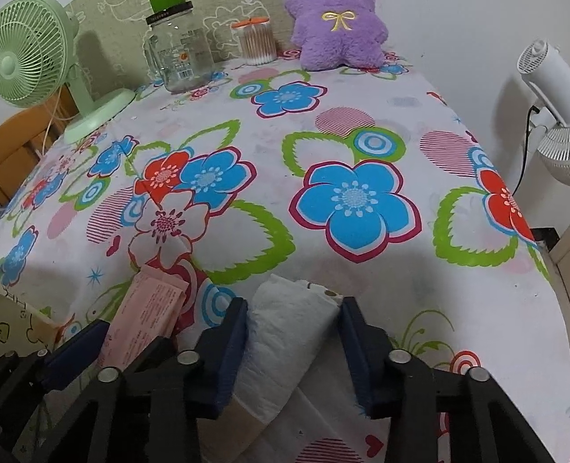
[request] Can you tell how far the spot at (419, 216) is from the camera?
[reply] approx. 15.3 cm
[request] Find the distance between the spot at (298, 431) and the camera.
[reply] approx. 9.4 cm
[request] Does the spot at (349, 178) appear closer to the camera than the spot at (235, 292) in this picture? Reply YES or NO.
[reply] NO
